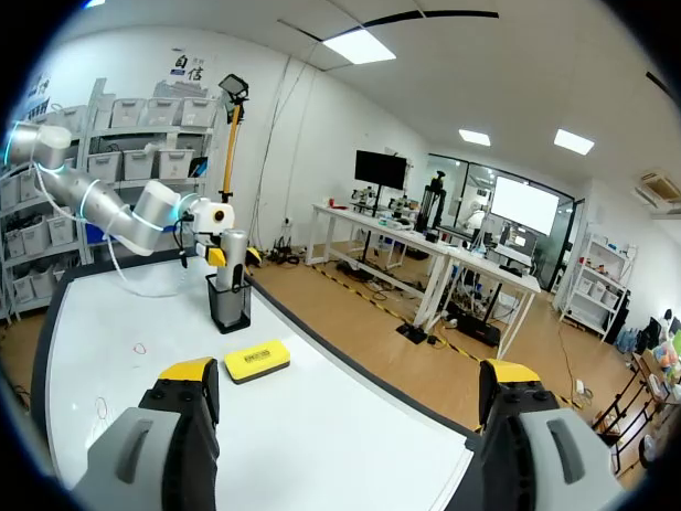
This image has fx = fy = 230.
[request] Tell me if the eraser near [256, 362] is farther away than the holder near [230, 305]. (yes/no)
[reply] no
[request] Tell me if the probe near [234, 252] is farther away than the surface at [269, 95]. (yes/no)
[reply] no
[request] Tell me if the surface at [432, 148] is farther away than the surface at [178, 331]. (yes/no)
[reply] yes
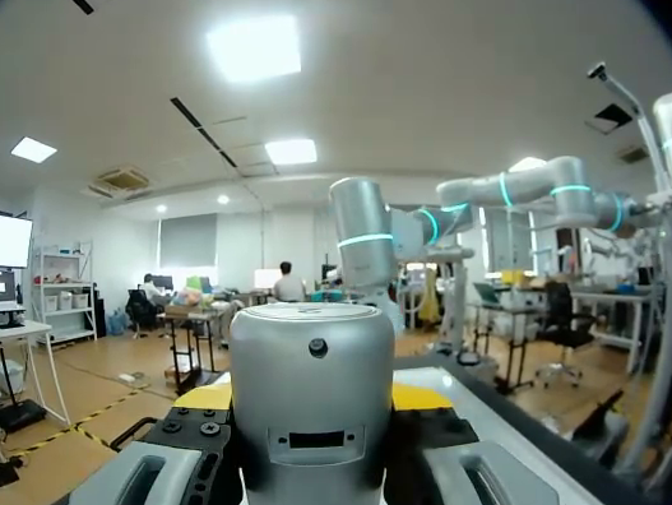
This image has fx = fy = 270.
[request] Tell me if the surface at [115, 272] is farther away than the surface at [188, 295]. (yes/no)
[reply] yes
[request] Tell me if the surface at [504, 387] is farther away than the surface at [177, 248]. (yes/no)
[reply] no
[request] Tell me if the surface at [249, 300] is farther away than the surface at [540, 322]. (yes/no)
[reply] yes
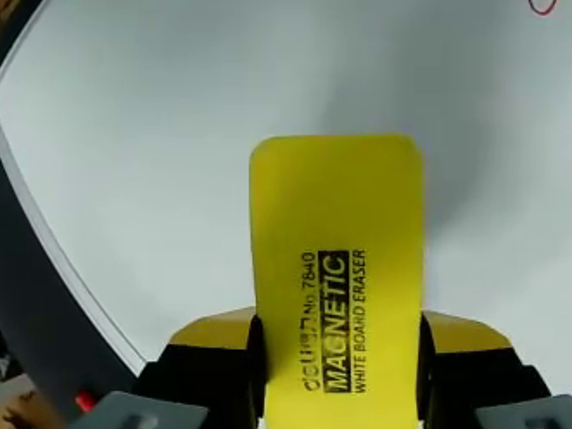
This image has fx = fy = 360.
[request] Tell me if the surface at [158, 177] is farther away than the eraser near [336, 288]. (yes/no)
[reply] yes
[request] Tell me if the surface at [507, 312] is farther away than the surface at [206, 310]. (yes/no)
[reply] no
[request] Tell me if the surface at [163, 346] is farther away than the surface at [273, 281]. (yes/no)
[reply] yes
